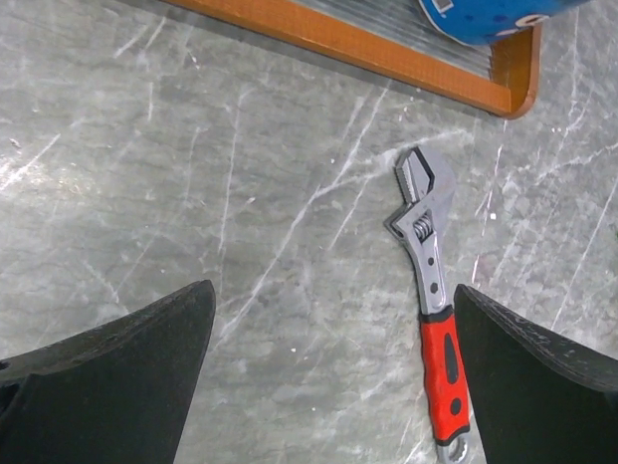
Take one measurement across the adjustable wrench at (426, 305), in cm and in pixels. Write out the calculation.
True size ≈ 22.6 cm
Edge pixels: (417, 147), (434, 437)
Apparent size = √((434 - 417)² + (437 - 147)²) = 290 px
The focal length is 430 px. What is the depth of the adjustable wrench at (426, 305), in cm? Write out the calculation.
Distance from the camera = focal length · true size / apparent size = 430 · 22.6 / 290 = 33.5 cm
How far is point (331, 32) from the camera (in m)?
0.256
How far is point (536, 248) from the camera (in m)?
0.409
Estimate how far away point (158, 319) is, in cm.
10.6
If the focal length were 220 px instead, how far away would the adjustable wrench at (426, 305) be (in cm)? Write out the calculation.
Distance from the camera = focal length · true size / apparent size = 220 · 22.6 / 290 = 17.1 cm
